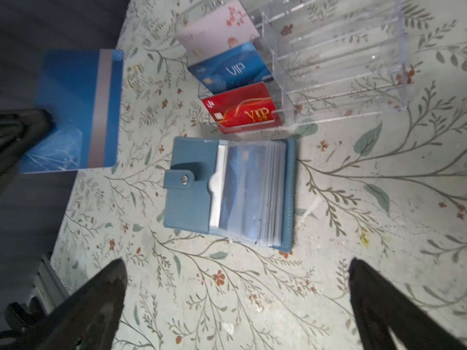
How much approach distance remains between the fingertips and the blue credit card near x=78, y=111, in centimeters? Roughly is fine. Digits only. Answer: 8
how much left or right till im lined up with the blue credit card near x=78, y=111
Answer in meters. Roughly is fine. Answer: 0.10 to the left
